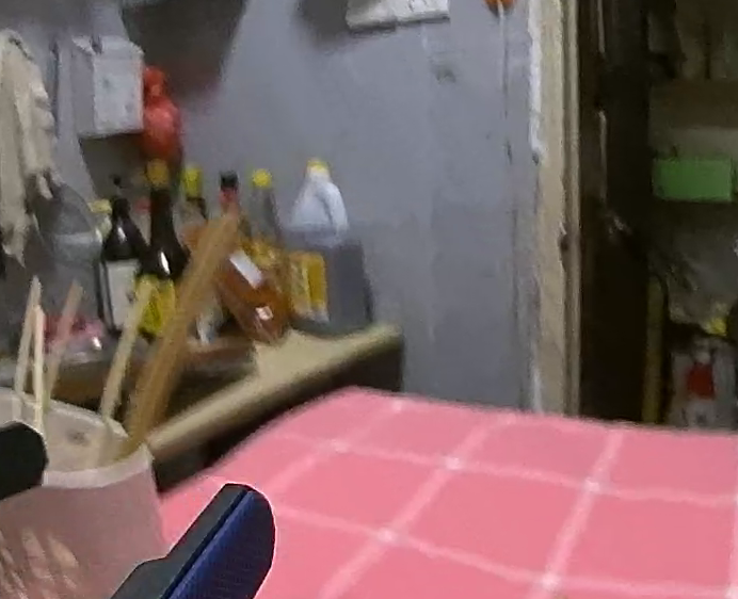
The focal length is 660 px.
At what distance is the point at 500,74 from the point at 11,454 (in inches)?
32.92

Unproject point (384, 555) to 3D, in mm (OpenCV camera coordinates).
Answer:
(4, 156, 384)

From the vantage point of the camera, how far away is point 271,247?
107.9cm

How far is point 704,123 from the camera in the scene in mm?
1853

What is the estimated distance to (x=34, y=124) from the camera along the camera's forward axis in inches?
37.15

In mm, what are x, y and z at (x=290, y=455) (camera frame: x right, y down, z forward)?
(-67, 126, 527)

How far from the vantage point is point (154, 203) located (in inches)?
38.73

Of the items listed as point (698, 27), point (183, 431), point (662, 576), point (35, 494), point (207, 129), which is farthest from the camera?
point (698, 27)

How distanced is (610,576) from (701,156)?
1.911 metres

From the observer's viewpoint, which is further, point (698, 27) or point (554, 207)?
point (698, 27)

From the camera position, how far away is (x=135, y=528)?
0.257 metres

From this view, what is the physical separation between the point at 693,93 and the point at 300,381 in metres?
1.710

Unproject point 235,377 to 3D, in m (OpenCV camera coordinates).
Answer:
(-0.169, 0.095, 0.802)

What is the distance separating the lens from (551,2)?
0.820 metres

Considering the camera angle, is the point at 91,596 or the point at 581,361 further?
the point at 581,361

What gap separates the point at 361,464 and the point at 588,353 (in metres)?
0.589

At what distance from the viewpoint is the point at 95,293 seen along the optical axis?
1117mm

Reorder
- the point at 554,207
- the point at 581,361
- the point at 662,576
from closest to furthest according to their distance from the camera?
the point at 662,576 < the point at 554,207 < the point at 581,361

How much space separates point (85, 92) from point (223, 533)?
1.110 m

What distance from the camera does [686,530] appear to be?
0.359 m

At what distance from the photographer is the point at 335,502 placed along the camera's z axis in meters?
0.449

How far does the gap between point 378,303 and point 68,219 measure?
0.569m

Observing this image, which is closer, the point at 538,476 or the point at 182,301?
the point at 182,301
